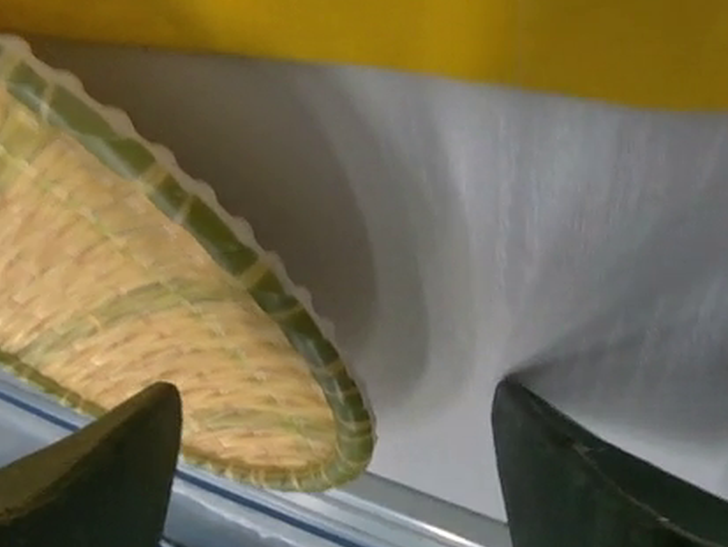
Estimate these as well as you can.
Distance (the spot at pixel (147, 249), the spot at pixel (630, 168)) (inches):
3.9
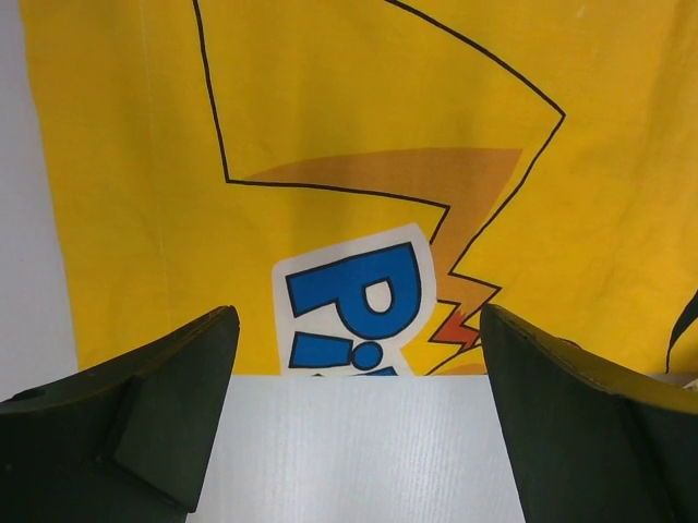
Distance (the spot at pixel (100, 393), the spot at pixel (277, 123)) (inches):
5.3
